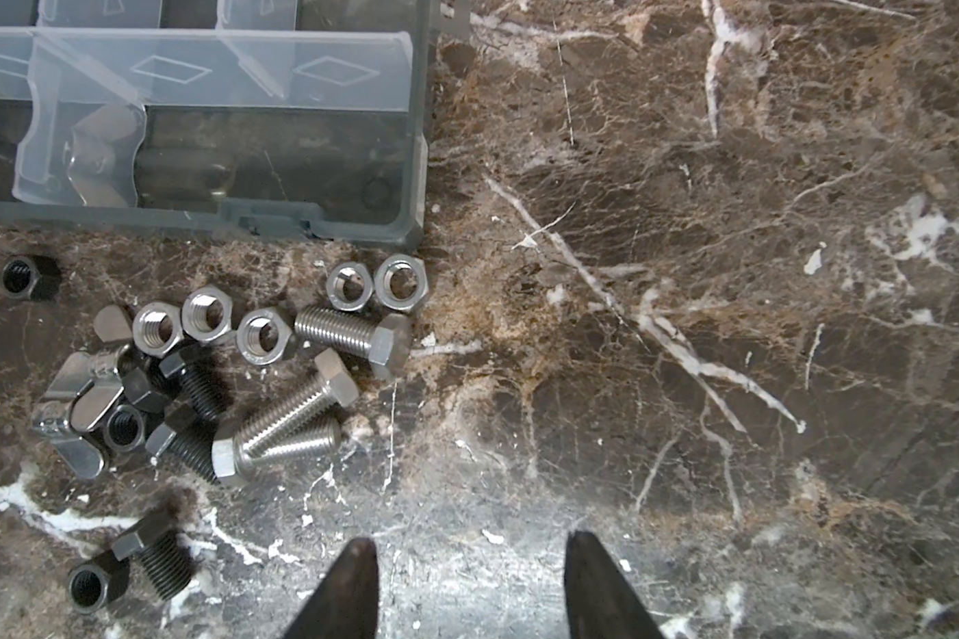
the black nut seen at (29, 276) lateral offset from jaws: Left by 22 centimeters
the black nut seen at (29, 276) forward separation from the fingertips along the approach axis: 15 centimeters
